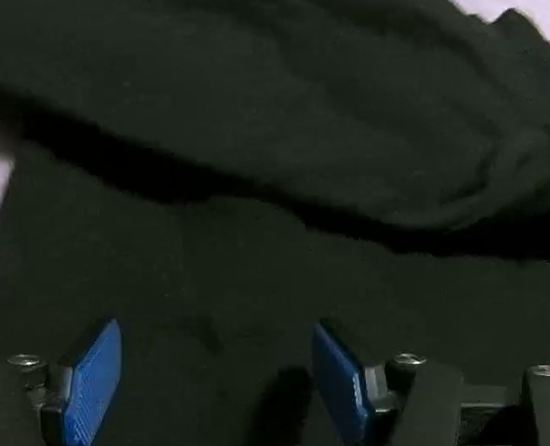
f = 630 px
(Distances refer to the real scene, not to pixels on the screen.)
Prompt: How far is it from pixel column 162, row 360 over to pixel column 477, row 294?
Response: 13.7 cm

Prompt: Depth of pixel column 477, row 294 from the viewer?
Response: 24.5 cm

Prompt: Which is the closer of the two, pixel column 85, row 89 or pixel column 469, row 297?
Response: pixel column 85, row 89

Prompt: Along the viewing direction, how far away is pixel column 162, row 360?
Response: 16.6 cm

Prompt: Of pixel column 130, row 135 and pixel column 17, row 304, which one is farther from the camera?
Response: pixel column 130, row 135

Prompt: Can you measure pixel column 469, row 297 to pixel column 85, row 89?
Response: 16.5 cm

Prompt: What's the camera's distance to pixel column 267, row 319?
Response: 19.1 cm

